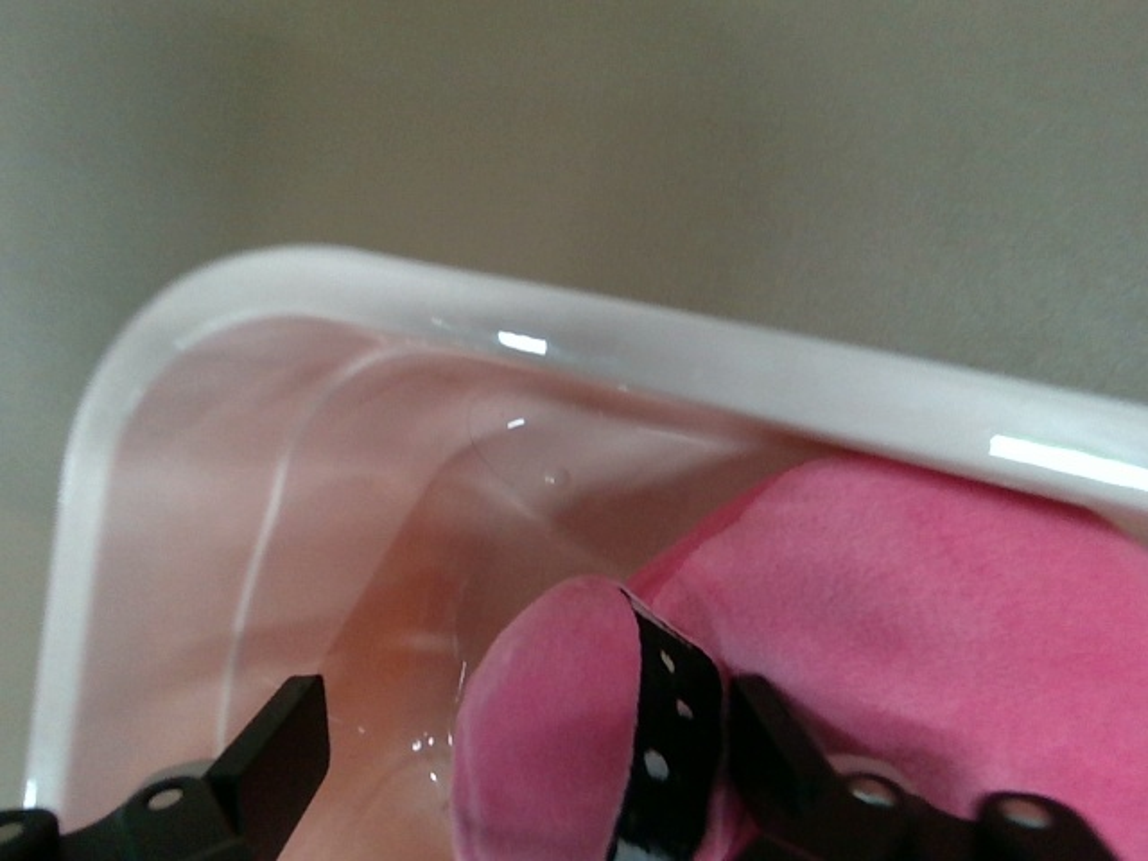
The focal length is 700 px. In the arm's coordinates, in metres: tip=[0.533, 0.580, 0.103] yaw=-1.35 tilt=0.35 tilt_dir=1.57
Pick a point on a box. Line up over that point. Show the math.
Box: at (341, 456)
Where the gripper would land: (532, 686)
Offset right in the image ≈ -0.068 m
Offset up in the image ≈ 0.051 m
Image right, in the arm's axes = (cos(yaw), sin(yaw)) = (cos(-1.35), sin(-1.35)) = (0.219, -0.976)
Image up, in the arm's axes = (-sin(yaw), cos(yaw)) = (0.976, 0.219)
Move = offset right × image right + offset up × image up = -0.068 × (0.219, -0.976) + 0.051 × (0.976, 0.219) = (0.035, 0.078) m
Target = tip + move = (0.533, 0.580) + (0.035, 0.078) = (0.568, 0.658) m
Distance to move = √(0.035² + 0.078²) = 0.085 m
Lined up before moving (within 0.02 m)? 0.085 ≥ 0.02, so no
